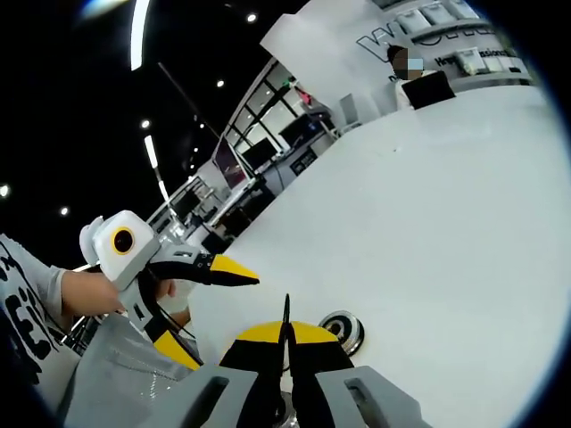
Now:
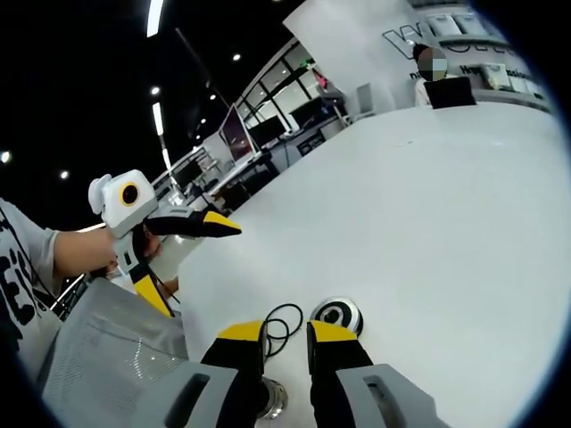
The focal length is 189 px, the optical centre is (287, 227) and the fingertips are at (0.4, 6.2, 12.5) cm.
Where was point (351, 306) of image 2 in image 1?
[350, 318]
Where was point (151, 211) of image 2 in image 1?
[152, 254]
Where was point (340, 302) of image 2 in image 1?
[341, 316]
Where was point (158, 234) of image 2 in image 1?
[166, 278]
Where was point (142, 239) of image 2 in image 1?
[150, 281]
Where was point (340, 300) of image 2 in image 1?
[340, 314]
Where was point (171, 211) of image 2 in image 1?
[175, 254]
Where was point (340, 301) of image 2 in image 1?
[340, 315]
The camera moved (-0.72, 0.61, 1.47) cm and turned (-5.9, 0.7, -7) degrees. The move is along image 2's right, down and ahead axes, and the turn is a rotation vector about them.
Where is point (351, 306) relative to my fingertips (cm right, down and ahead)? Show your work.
Match in image 1: (350, 318)
Lens distortion: significant, but it mostly cancels in the depth
Without the rotation = (350, 318) rotated by (5.9, -0.7, 7) degrees = (335, 301)
Disparity in x = 335 - 351 = -16 px
Pixels from centre = 335 - 287 = 48 px
Depth = (focal length × move right - pixels from centre × move ahead) / disparity = (189 × (-0.72) - 48 × 1.47) / (-16) = (-136.08 - 70.56) / (-16) = -206.64 / (-16) = 12.9 cm
Right of the camera ≈ 4.8 cm
Down from the camera ≈ 6.0 cm
Offset = (right, down, depth) - fingertips = (4.8, 6.0, 12.9) - (0.4, 6.2, 12.5) = (4.4, -0.2, 0.4) cm
Would closing now pinch that exact spot? maybe
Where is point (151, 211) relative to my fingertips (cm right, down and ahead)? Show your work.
Match in image 1: (152, 254)
Lens distortion: too large to triangulate
Estimated depth ≈ 19.8 cm
Right of the camera ≈ -17.6 cm
Down from the camera ≈ -2.0 cm
Offset = (right, down, depth) - fingertips = (-17.6, -2.0, 19.8) - (0.4, 6.2, 12.5) = (-18.0, -8.2, 7.3) cm
Would closing now pinch that exact spot? no
